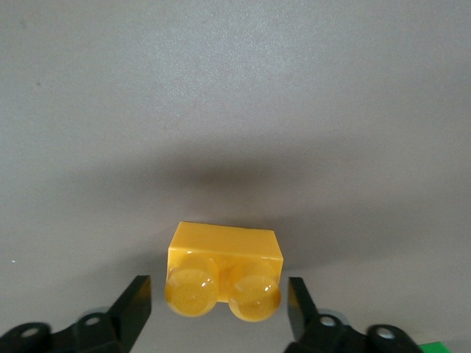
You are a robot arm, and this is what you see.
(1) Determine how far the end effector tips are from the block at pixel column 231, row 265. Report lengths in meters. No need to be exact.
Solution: approx. 0.02 meters
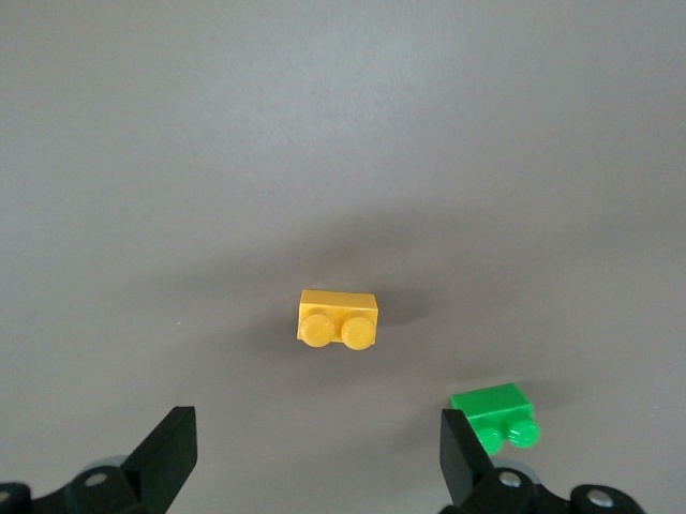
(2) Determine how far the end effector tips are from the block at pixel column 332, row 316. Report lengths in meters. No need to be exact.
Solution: approx. 0.16 meters
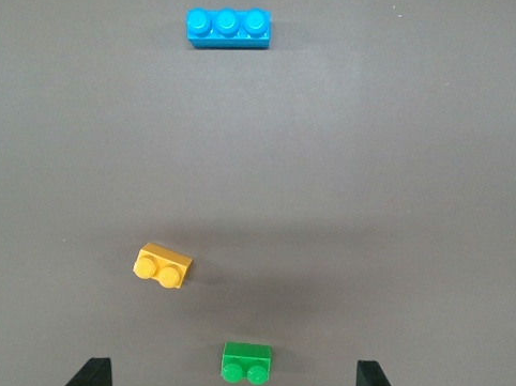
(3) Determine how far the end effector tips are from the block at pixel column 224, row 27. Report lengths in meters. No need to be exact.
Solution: approx. 0.40 meters
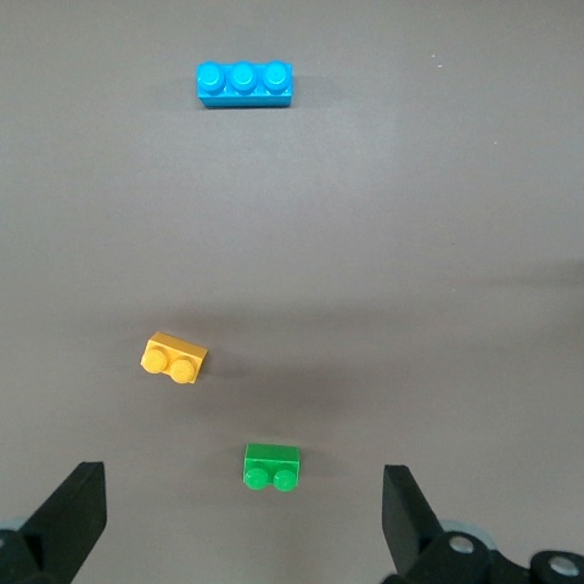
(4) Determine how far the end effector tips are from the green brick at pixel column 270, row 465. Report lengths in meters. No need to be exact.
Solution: approx. 0.39 meters
